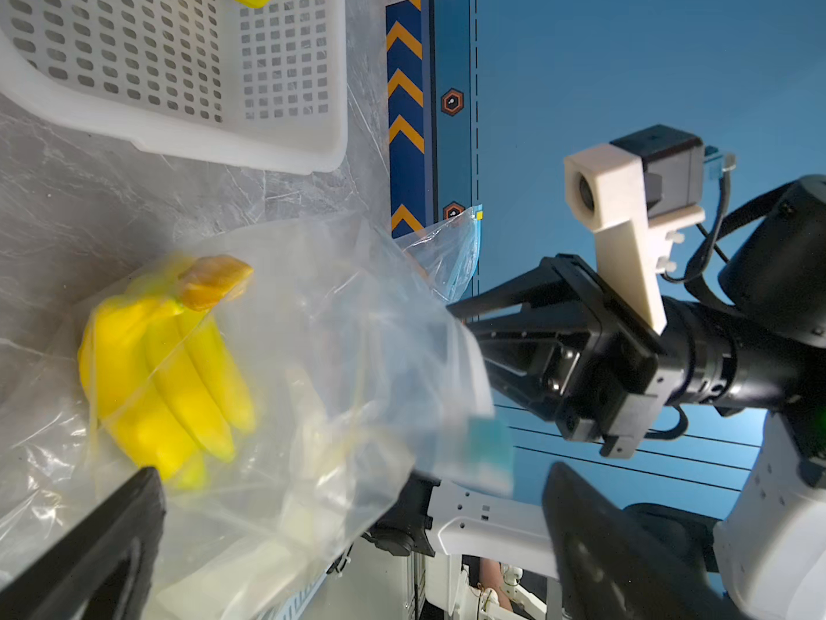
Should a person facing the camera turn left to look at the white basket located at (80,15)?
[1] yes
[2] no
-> 2
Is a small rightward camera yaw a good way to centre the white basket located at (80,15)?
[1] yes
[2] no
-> 2
